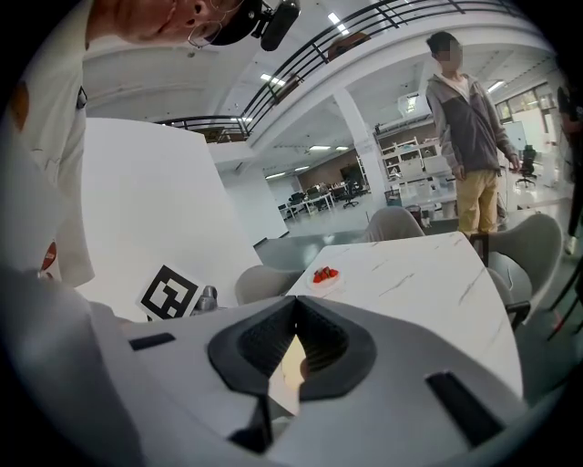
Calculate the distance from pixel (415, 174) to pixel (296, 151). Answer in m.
3.66

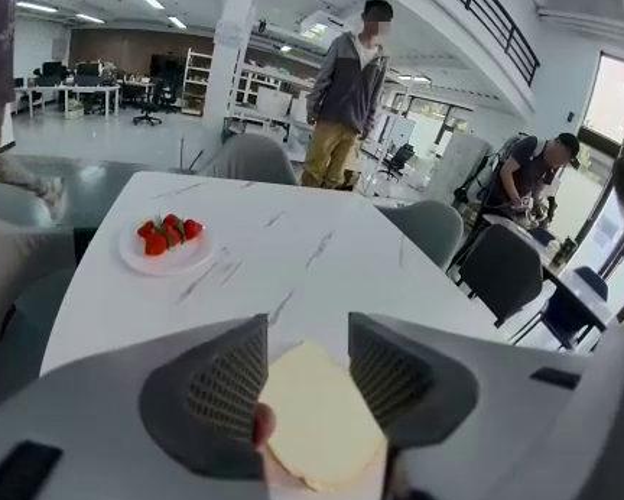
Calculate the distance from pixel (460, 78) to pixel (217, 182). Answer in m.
4.83

